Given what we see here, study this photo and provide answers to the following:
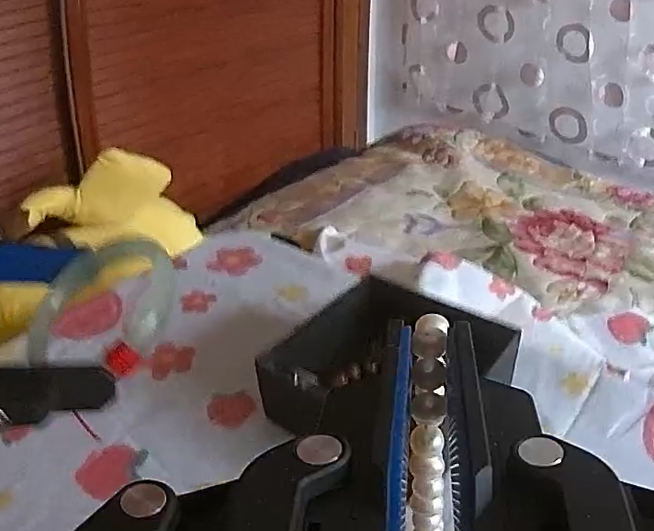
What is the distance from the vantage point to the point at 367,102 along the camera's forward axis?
97.66 inches

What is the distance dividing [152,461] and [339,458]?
12.44 inches

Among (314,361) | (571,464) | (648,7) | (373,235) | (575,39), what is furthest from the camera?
(575,39)

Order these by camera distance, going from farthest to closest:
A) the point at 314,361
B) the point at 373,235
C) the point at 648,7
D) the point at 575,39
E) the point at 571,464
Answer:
the point at 575,39 → the point at 648,7 → the point at 373,235 → the point at 314,361 → the point at 571,464

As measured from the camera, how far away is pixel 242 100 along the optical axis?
121.7 centimetres

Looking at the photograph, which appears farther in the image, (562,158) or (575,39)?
(562,158)

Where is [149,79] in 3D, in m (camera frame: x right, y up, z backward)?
(-0.349, 0.340, -1.002)

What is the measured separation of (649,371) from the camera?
2.104ft

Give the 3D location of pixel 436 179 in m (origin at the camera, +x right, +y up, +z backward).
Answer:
(0.254, 0.199, -1.290)

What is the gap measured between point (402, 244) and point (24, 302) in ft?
2.263

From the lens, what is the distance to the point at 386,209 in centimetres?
116.4

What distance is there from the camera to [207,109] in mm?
1145

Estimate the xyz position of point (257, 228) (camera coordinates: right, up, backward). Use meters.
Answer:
(-0.133, 0.069, -1.078)

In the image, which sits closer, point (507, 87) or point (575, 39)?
point (575, 39)

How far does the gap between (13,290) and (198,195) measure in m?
0.580

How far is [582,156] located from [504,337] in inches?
74.27

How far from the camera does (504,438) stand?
0.283 feet

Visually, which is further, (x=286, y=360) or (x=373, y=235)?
(x=373, y=235)

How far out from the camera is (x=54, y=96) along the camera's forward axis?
888 mm

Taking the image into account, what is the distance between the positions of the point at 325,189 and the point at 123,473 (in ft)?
3.130

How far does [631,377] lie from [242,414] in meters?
0.512

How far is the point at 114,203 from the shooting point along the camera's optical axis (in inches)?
31.23

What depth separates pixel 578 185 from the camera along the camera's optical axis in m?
1.308
